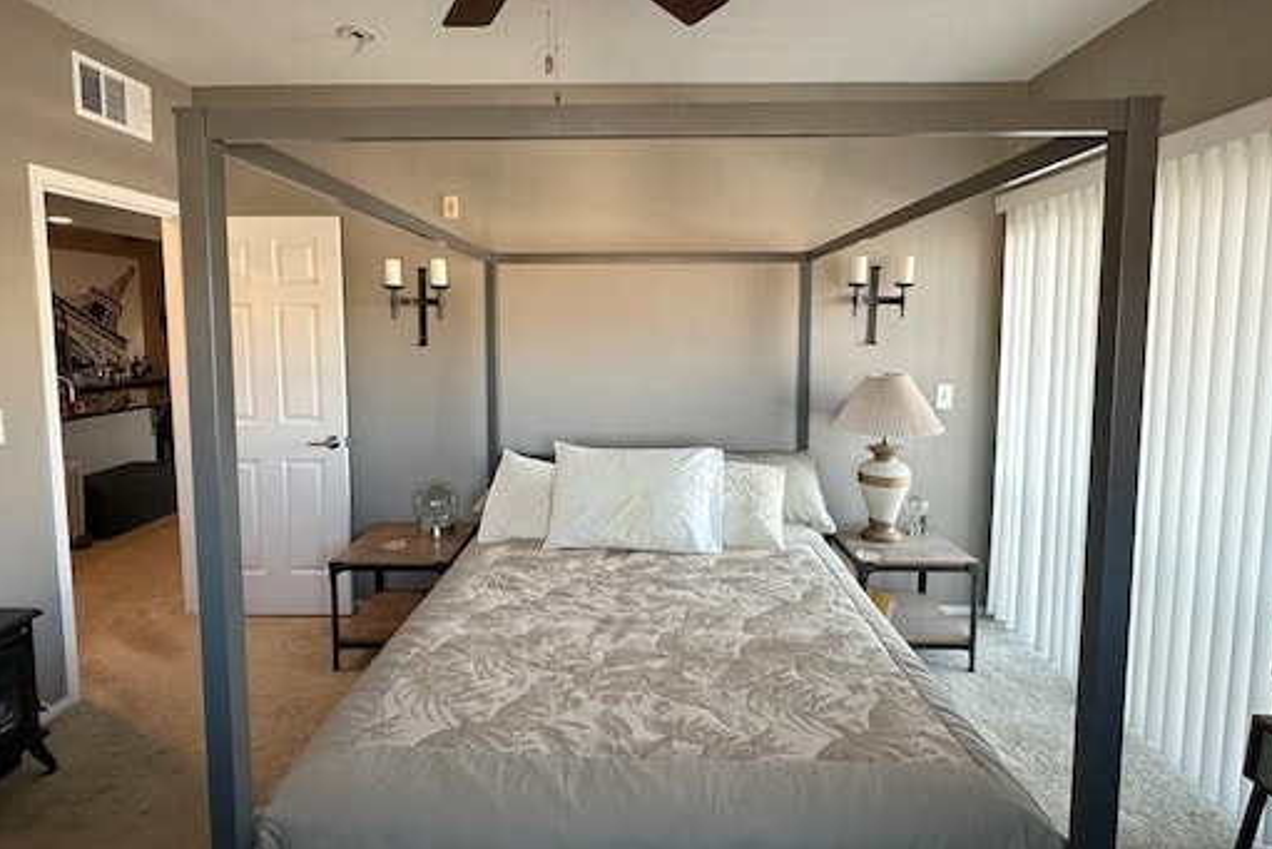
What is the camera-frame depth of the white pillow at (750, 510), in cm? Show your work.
Edges: (755, 462), (755, 550)
True size parallel to the image plane ≈ 36.3 cm
Apparent size = 550 − 462 = 88 px
Focal length ≈ 660 px
Distance from the camera = focal length × true size / apparent size = 660 × 36.3 / 88 = 272.2 cm
